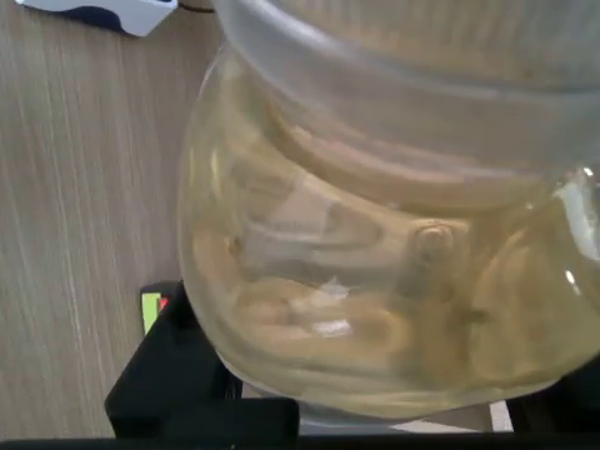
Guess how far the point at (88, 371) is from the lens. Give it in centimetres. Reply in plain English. It's 34.8 cm away.
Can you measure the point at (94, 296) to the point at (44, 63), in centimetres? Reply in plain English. Just about 20.0 cm.
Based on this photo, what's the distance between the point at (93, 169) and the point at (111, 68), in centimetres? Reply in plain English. 10.1 cm
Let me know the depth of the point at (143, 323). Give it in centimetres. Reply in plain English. That's 39.0 cm.
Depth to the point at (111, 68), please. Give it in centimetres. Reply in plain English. Maybe 39.0 cm.
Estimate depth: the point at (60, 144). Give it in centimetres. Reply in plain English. I'd say 35.0 cm.
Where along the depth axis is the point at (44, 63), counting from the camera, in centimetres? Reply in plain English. 34.6 cm.
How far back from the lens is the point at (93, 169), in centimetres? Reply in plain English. 36.8 cm.
